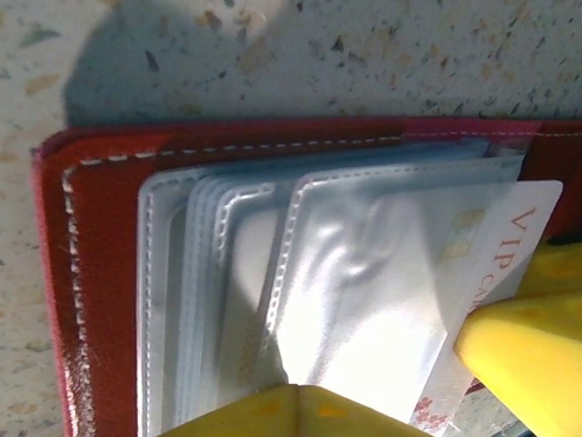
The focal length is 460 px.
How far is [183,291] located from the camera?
71 mm

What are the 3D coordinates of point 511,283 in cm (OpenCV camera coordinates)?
(5.5, 1.6, 11.4)

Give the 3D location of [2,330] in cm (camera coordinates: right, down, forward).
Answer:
(-4.0, 1.6, 6.3)

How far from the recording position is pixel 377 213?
0.078m

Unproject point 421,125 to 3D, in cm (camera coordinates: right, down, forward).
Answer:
(2.3, -1.7, 8.4)

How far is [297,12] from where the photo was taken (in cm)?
6.2

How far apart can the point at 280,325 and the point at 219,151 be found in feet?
0.109

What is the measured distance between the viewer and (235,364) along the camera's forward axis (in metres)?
0.080

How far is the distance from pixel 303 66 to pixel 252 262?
3.0 centimetres

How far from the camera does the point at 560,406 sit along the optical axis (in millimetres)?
100

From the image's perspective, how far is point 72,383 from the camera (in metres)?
0.071

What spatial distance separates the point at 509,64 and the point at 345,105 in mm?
40

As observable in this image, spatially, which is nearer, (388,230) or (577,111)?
(388,230)

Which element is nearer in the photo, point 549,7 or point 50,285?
point 50,285

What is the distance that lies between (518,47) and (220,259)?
0.071m

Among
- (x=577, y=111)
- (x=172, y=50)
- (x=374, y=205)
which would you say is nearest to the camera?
(x=172, y=50)

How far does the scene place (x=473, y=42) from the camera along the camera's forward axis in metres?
0.083

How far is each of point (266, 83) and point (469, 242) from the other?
0.057 m

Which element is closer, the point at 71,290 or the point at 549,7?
the point at 71,290

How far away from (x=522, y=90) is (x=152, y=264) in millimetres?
84

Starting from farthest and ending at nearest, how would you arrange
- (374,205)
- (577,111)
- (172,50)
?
(577,111) > (374,205) > (172,50)

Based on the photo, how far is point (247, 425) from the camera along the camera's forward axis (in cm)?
7.1

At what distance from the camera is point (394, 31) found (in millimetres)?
72
